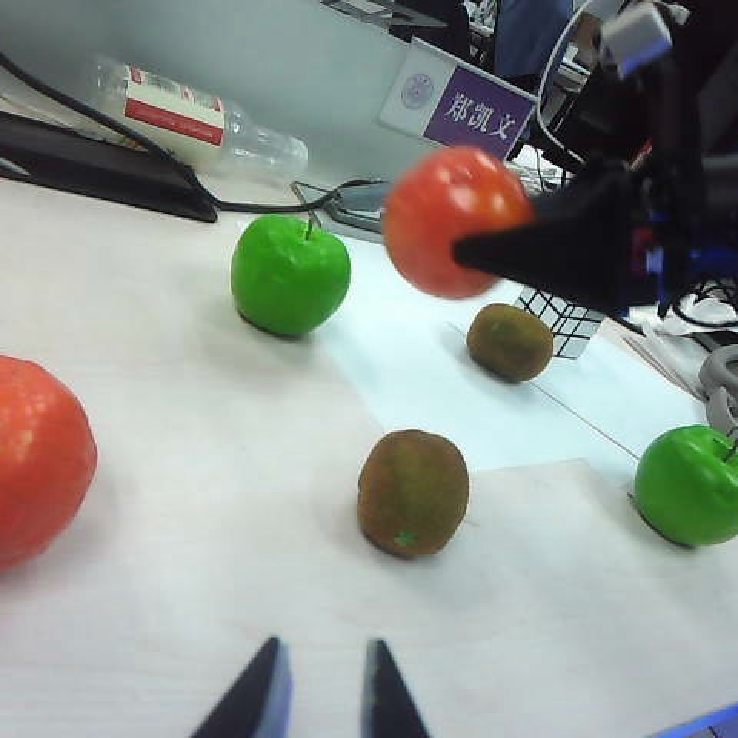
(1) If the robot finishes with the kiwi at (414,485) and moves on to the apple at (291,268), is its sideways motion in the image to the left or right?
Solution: left
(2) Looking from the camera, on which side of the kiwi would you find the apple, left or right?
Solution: left
